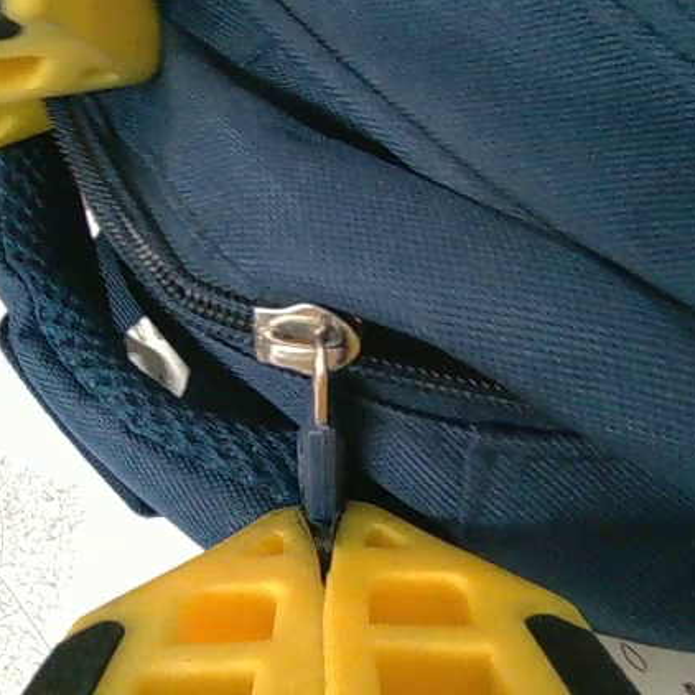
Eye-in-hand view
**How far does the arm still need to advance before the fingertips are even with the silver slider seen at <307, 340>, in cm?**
1.0 centimetres

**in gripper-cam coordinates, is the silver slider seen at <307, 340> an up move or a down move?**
Up

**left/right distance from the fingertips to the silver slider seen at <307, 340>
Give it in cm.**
Left: 0.2 centimetres

